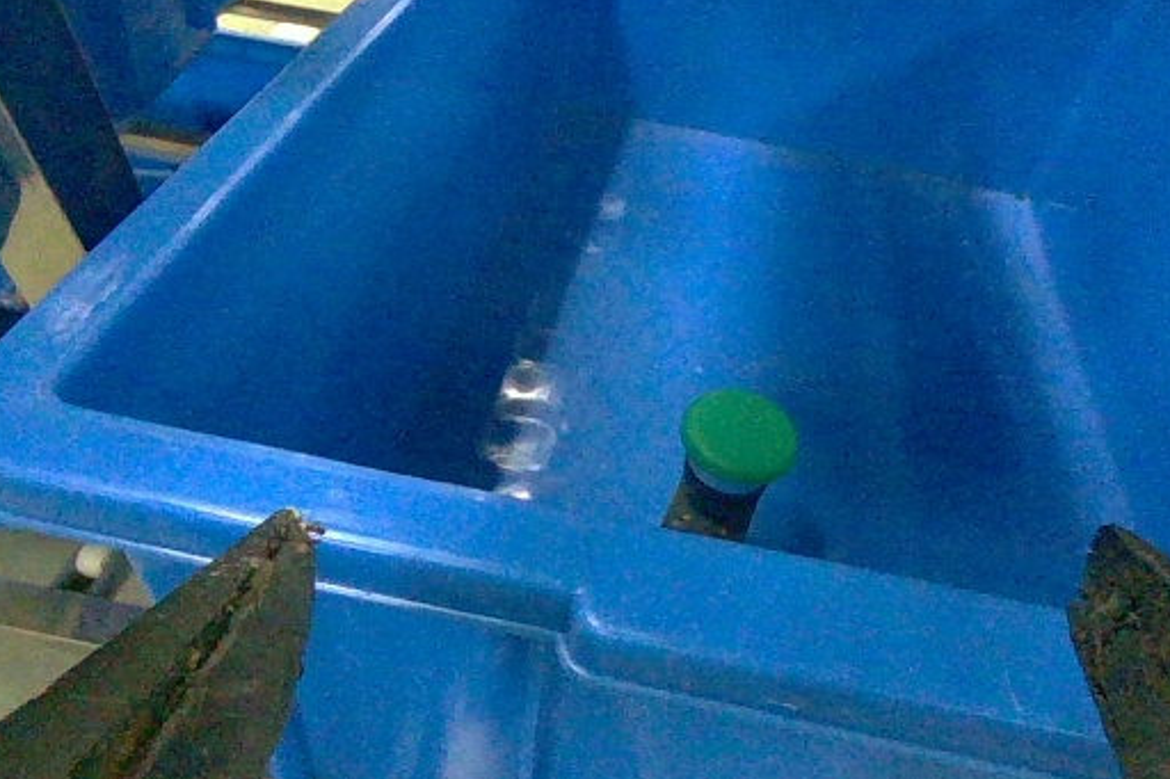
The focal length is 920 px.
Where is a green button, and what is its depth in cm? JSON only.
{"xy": [739, 435], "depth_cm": 29.6}
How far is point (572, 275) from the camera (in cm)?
48.8
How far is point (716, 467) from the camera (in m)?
0.290
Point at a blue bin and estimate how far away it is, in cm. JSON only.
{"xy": [947, 172], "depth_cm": 59.5}
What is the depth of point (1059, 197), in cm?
54.8
